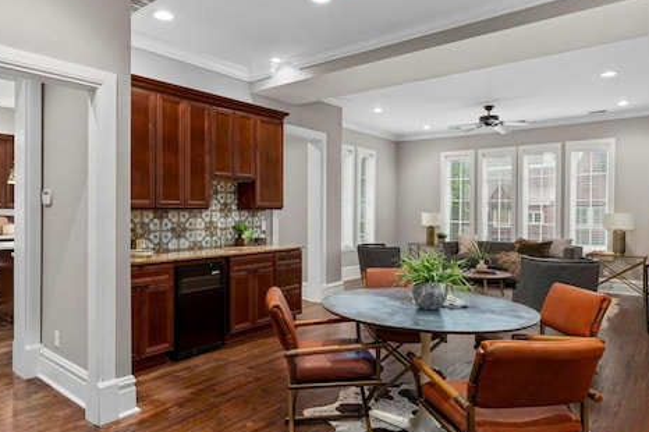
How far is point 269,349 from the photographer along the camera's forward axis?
460cm

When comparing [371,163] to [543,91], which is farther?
[371,163]

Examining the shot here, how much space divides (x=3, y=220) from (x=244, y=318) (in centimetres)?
524

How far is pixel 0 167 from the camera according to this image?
7368 mm

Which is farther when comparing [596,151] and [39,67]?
[596,151]

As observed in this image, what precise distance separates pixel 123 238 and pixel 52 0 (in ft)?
4.88

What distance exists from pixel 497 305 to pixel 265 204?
3.32m

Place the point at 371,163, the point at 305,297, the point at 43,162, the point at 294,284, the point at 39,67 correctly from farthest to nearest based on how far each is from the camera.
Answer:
1. the point at 371,163
2. the point at 305,297
3. the point at 294,284
4. the point at 43,162
5. the point at 39,67

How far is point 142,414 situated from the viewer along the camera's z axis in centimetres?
306

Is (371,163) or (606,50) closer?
(606,50)

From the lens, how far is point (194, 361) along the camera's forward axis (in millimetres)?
4171

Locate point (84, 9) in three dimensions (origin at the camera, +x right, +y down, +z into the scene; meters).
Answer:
(-1.49, -1.28, 2.82)

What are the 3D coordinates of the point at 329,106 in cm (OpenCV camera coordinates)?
(7, -164, 690)

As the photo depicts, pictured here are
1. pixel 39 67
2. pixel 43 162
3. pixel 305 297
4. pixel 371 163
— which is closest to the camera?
pixel 39 67

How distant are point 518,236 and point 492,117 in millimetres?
2930

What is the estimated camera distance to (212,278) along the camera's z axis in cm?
448

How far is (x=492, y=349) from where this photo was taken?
1.73m

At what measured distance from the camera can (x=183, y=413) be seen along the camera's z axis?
10.2ft

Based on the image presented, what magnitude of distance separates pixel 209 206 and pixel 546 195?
252 inches

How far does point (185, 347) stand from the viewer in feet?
13.8

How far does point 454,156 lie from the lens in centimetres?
962

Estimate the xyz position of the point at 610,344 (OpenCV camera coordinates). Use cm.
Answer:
(297, 134, 488)

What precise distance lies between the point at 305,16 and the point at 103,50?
1.75 m
